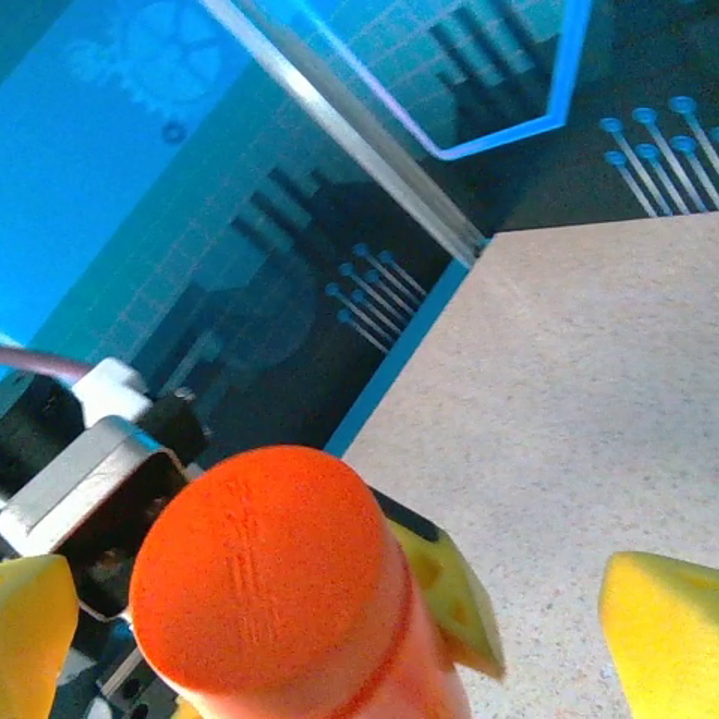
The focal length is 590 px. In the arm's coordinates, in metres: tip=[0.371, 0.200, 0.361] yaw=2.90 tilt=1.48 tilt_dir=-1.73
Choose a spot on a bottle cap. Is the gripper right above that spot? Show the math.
Bottle cap: at (265, 553)
Going straight down, the gripper lands at: (353, 594)
Offset right in the image ≈ -0.012 m
Offset up in the image ≈ 0.009 m
Image right, in the arm's axes = (cos(yaw), sin(yaw)) = (cos(2.90), sin(2.90)) = (-0.971, 0.239)
Image up, in the arm's axes = (-sin(yaw), cos(yaw)) = (-0.239, -0.971)
Move = offset right * image right + offset up * image up = -0.012 * (-0.971, 0.239) + 0.009 * (-0.239, -0.971) = (0.010, -0.012) m
Goal = tip + move = (0.371, 0.200) + (0.010, -0.012) = (0.381, 0.188) m
Distance to move = sqrt(0.010^2 + (-0.012)^2) = 0.016 m
Lined up (within 0.02 m)? 0.016 < 0.02, so yes
